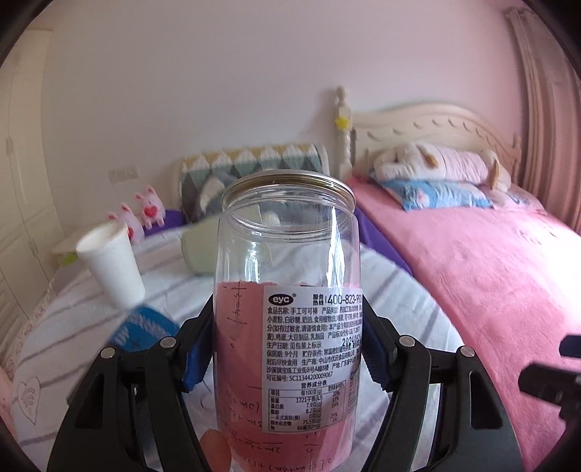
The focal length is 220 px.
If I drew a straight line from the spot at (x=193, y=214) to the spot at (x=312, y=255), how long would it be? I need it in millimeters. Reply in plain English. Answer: The real-world distance between the spot at (x=193, y=214) and the spot at (x=312, y=255) is approximately 966 mm.
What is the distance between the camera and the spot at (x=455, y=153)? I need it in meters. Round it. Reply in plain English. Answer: The spot at (x=455, y=153) sits 0.92 m from the camera.
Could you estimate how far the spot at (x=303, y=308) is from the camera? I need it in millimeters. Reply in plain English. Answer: The z-distance from the camera to the spot at (x=303, y=308) is 69 mm.
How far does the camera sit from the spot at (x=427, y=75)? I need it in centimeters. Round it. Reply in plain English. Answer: The spot at (x=427, y=75) sits 87 cm from the camera.
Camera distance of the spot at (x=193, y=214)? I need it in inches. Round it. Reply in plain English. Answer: The spot at (x=193, y=214) sits 37 in from the camera.
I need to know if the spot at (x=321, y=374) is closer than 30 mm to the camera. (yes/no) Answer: No.
